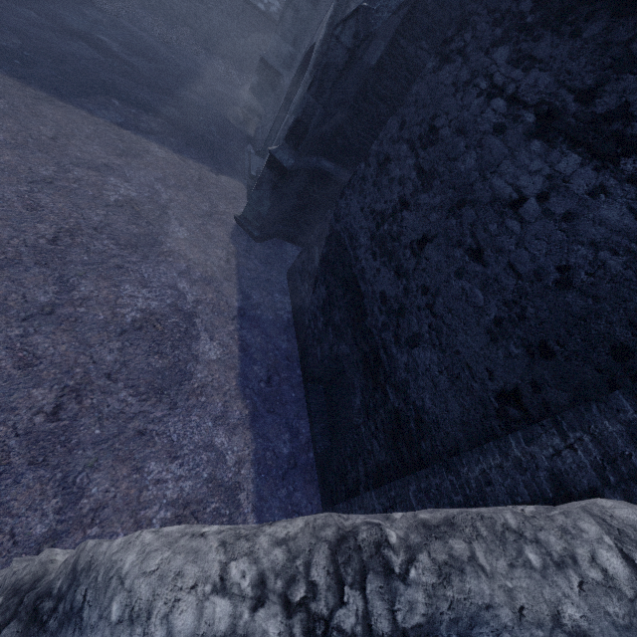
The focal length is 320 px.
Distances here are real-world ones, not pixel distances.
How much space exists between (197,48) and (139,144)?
35.9 feet

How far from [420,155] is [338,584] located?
18.3 feet

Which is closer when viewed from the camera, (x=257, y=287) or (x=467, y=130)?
(x=467, y=130)

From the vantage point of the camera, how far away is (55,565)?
1713 millimetres

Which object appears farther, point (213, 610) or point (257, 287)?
point (257, 287)

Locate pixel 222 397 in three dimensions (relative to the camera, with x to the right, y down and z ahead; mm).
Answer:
(-1721, 1418, 5707)

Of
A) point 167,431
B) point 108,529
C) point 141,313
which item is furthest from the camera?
point 141,313

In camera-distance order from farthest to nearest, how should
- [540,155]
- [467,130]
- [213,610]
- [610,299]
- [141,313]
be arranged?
[141,313] → [467,130] → [540,155] → [610,299] → [213,610]

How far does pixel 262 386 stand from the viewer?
6.29 meters

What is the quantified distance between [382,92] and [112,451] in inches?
350

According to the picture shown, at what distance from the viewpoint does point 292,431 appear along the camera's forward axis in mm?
6039

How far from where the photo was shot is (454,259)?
409 cm

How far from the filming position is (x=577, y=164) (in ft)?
10.1

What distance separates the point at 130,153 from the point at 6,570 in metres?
9.32

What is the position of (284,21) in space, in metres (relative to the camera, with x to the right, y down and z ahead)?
(-1.24, -10.75, 11.52)

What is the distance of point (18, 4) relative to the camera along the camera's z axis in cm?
993

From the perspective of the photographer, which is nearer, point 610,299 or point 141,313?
point 610,299

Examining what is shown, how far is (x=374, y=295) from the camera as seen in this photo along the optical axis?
5.35m

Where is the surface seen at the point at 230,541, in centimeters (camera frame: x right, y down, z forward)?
(-39, 98, 140)

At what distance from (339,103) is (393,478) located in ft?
24.7

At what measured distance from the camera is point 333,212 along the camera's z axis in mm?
7297

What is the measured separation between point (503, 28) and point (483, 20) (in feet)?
1.88

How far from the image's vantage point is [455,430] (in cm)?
362
